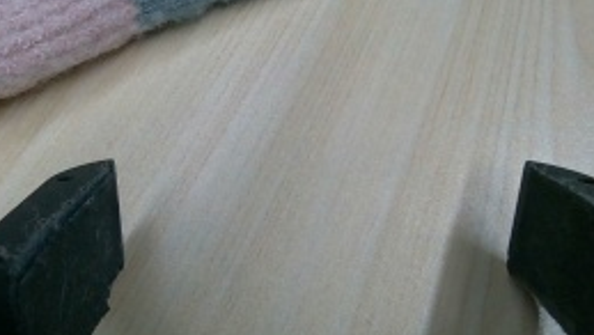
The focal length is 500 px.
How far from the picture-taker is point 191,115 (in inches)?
4.70

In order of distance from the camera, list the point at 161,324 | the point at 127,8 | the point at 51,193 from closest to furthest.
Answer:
the point at 51,193 → the point at 161,324 → the point at 127,8

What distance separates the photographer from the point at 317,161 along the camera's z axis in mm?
116

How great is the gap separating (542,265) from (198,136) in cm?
7.6

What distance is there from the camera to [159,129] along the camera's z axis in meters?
0.117

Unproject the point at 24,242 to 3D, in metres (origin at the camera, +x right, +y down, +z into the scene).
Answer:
(-0.035, 0.010, 0.062)

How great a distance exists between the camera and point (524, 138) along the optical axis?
122 millimetres

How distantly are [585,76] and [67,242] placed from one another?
0.421ft

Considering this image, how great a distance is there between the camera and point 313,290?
0.102 m

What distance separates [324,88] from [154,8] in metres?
0.048

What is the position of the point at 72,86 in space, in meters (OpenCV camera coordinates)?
(-0.056, -0.020, 0.121)

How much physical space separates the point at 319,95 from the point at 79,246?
0.070 metres

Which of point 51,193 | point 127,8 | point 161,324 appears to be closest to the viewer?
point 51,193

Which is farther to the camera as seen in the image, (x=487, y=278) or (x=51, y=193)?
(x=487, y=278)

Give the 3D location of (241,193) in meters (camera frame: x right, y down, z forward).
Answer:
(-0.012, 0.006, 0.111)

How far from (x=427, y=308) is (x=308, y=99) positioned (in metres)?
0.055

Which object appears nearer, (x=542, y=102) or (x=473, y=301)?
(x=473, y=301)

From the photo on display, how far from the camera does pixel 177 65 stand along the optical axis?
126 millimetres

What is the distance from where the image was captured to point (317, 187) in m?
0.113

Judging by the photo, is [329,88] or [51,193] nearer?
[51,193]

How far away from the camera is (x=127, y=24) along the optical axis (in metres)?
0.122

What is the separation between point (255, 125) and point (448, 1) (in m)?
0.067

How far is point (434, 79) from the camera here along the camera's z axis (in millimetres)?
128
